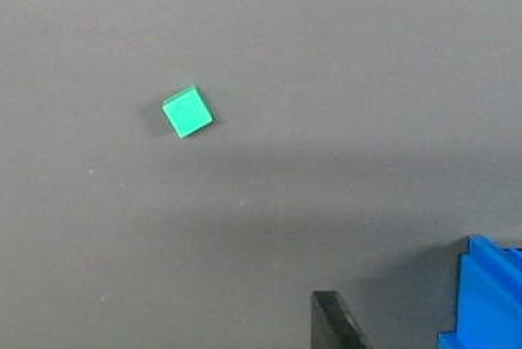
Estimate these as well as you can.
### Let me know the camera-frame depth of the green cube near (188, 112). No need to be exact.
52 centimetres.

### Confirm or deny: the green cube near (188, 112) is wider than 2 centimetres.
Yes

